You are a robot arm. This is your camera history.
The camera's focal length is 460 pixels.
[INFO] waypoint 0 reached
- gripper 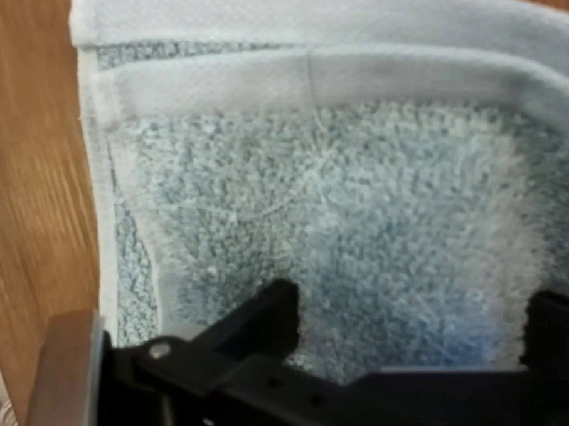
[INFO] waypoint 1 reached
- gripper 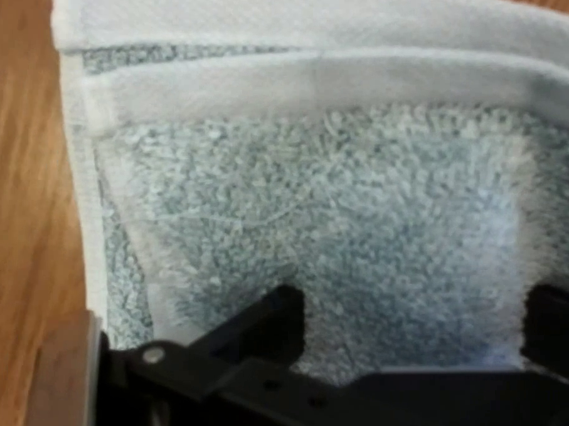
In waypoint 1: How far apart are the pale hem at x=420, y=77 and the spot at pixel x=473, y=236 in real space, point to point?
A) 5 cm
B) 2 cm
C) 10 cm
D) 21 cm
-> A)
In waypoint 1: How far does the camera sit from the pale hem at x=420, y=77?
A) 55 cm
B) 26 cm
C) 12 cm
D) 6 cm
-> C)
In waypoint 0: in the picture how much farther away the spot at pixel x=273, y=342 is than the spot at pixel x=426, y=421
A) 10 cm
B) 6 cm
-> B)
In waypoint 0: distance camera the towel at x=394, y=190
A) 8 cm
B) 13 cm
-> B)
